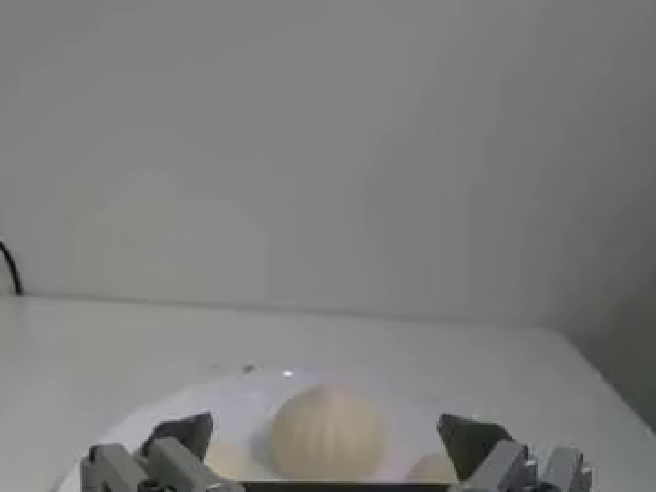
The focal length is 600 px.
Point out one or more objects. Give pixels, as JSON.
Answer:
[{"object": "baozi", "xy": [328, 427]}]

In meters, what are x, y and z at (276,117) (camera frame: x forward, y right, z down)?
(0.608, -0.053, -0.128)

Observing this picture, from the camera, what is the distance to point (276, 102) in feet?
1.981

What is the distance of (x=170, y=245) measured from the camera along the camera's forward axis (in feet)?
2.130

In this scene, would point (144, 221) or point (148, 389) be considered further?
point (144, 221)

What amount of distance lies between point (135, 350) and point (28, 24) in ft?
1.121

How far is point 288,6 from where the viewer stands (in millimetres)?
579

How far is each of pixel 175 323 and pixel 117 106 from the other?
234 mm

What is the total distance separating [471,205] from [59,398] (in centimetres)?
43.7

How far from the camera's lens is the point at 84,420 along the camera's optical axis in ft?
1.504

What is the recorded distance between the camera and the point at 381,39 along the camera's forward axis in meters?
0.587

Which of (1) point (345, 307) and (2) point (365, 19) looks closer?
(2) point (365, 19)

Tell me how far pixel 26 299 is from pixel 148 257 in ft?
0.530

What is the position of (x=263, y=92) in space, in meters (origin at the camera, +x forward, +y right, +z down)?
(0.601, -0.065, -0.152)

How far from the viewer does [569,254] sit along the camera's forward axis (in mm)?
645

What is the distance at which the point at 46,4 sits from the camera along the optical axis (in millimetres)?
586

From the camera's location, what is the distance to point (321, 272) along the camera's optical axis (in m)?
0.655
